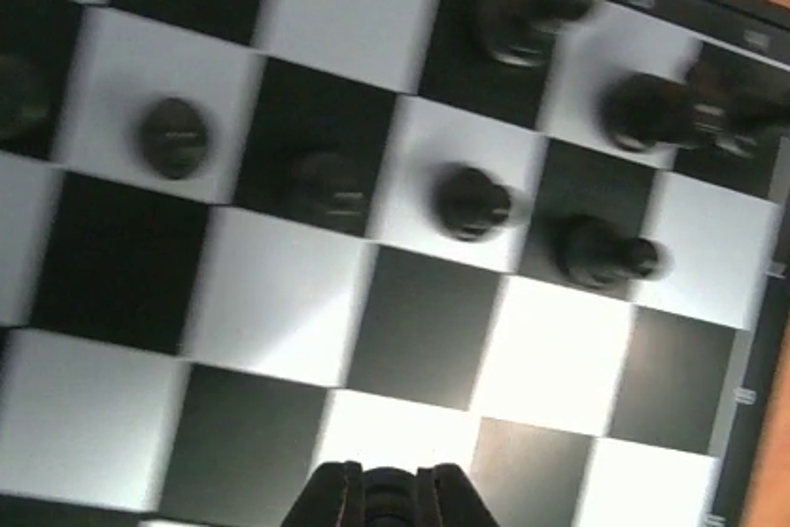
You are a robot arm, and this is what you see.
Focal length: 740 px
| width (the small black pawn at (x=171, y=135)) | 0.5in |
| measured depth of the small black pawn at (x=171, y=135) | 5.5in |
